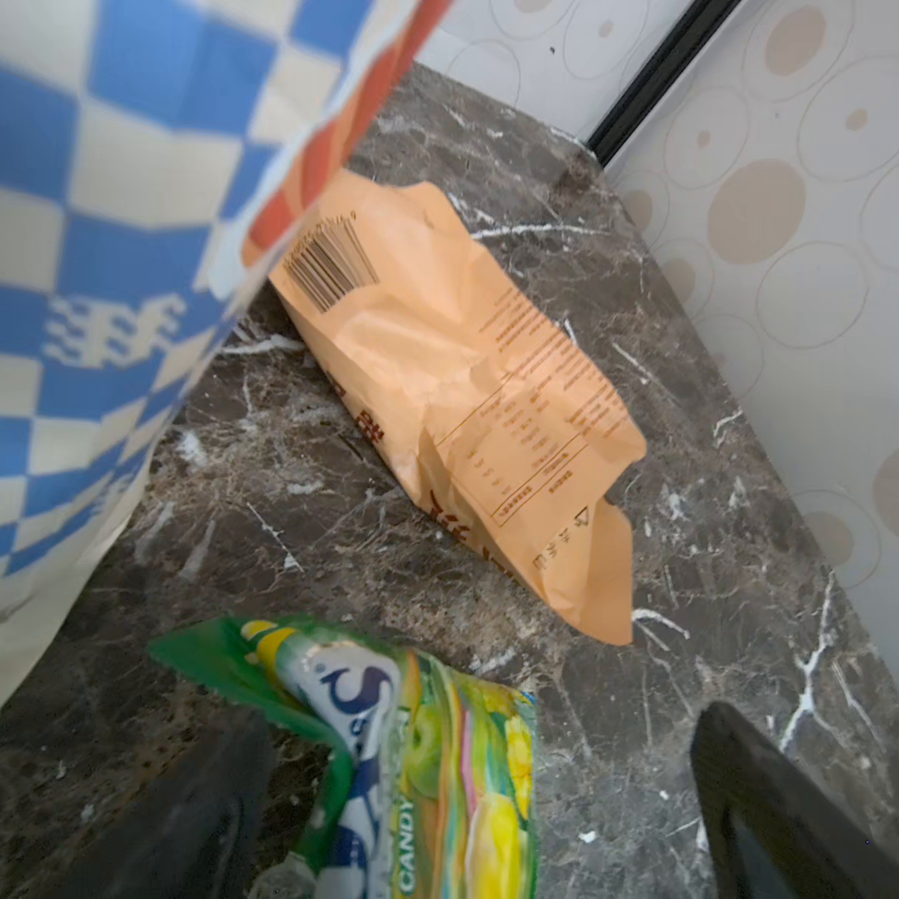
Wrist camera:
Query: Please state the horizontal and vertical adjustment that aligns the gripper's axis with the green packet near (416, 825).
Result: 1.5 cm left; 5.3 cm down.
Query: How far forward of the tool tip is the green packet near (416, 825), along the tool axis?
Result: 1.5 cm.
